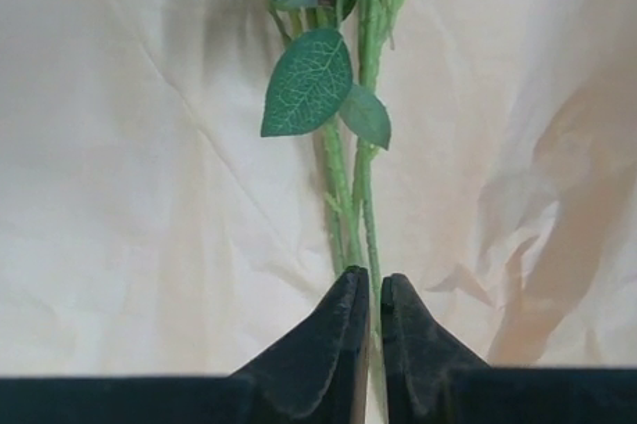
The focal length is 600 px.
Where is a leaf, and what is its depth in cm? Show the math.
Pixel: (310, 85)
Edge pixels: (302, 134), (318, 30)
Size in pixels = √((318 - 302)² + (134 - 30)²) = 105 px
True size ≈ 3.5 cm
Depth = focal length · true size / size in pixels = 600 · 3.5 / 105 = 20.0 cm
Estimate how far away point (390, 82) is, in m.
0.290
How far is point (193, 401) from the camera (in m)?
0.033
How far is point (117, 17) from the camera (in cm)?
19.6
